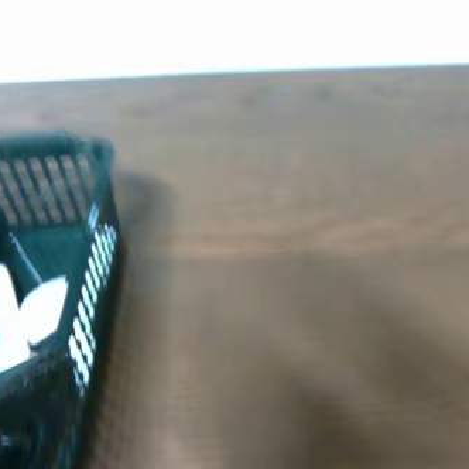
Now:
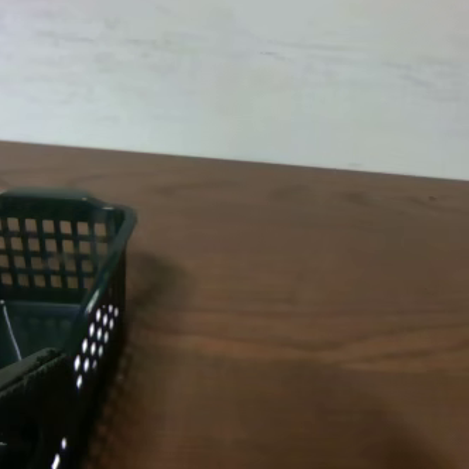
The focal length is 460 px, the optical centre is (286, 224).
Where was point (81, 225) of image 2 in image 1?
[64, 158]
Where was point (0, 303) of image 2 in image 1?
[10, 234]
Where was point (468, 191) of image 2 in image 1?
[433, 74]
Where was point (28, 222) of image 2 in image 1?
[17, 162]
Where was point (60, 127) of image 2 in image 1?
[23, 59]
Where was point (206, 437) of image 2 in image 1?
[205, 322]
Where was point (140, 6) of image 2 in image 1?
out of view
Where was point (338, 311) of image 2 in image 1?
[309, 206]
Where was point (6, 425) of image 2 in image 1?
on the gripper
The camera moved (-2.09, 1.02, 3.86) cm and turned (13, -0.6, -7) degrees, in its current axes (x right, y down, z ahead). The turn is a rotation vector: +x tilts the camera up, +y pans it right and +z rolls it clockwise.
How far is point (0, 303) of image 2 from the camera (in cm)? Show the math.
Match in image 1: (10, 234)
Lens distortion: small
With the camera's turn undone = (10, 234) rotated by (-13, 0.6, 7) degrees = (5, 305)
Parallax in x = 5 - 0 = 5 px, too small to triangulate
Estimated depth ≈ 33.8 cm
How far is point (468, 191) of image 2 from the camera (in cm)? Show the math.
Match in image 1: (433, 74)
Lens distortion: small
With the camera's turn undone = (433, 74) rotated by (-13, 0.6, 7) degrees = (442, 201)
Parallax in x = 442 - 468 = -26 px
Pixels from centre = 442 - 286 = 156 px
Depth = (focal length * move right - pixels from centre * move ahead) / parallax = (460 * (-2.09) - 156 * 3.86) / (-26) = (-961.4 - 602.16) / (-26) = -1563.56 / (-26) = 60.1 cm
